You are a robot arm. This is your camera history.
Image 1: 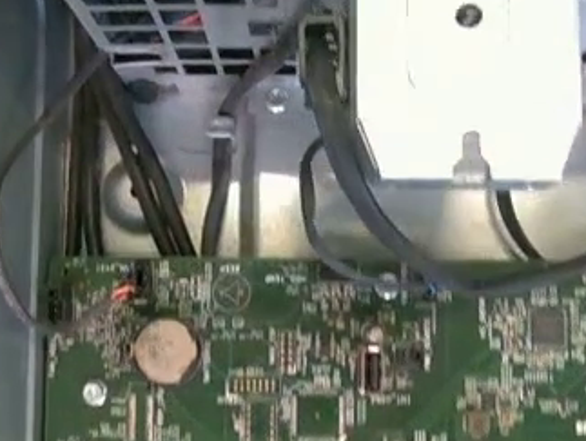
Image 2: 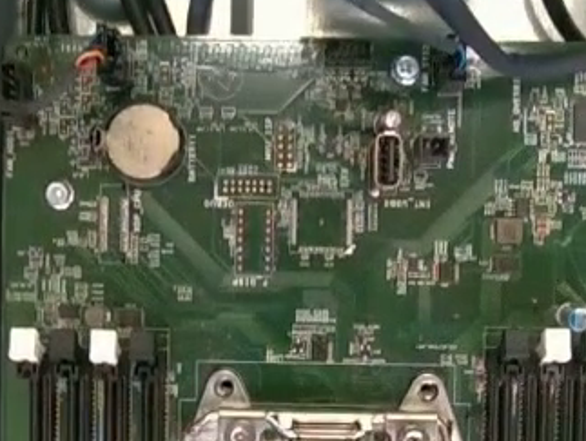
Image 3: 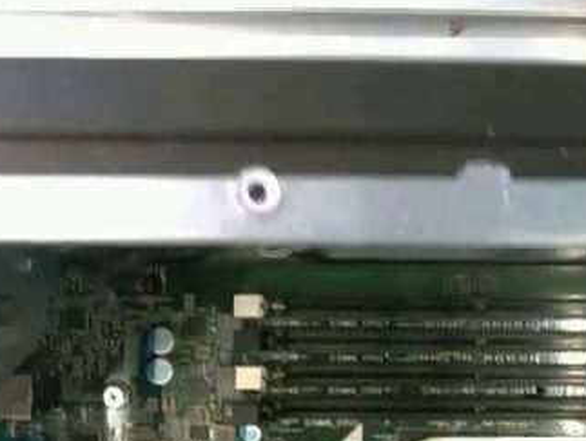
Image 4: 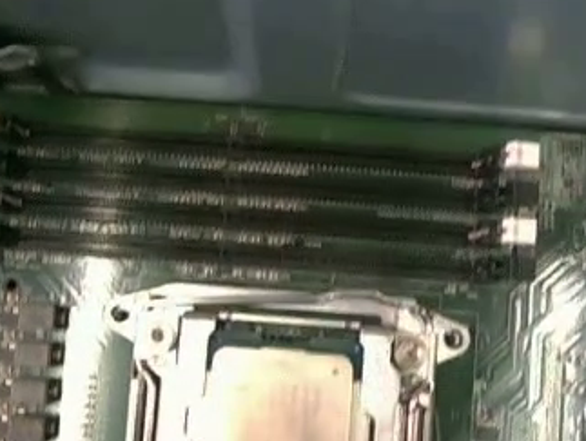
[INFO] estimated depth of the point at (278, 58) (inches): 7
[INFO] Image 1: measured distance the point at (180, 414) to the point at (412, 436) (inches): 3
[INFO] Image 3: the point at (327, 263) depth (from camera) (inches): 9
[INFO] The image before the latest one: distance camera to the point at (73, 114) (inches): 3
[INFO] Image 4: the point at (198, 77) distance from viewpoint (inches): 8
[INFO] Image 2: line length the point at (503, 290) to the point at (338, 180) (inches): 2
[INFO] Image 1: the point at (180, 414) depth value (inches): 9
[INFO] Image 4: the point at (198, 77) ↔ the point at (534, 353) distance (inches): 5
